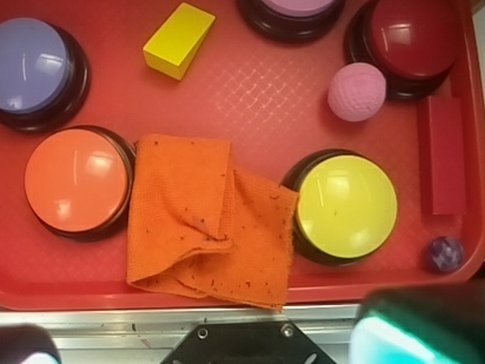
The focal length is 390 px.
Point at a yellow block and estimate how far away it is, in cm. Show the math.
Pixel: (178, 39)
Edges: (158, 28), (197, 50)
Size in pixels = √((197 - 158)² + (50 - 28)²) = 45 px
Actual size ≈ 3.3 cm
Depth = focal length · actual size / size in pixels = 390 · 3.3 / 45 = 28.6 cm
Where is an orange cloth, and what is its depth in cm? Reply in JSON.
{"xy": [201, 224], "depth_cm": 26.2}
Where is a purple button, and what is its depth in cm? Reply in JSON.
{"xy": [25, 68], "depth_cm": 27.0}
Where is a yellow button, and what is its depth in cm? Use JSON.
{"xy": [345, 204], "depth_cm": 26.8}
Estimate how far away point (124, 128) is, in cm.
29.6
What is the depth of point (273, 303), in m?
0.268
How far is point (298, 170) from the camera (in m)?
0.285
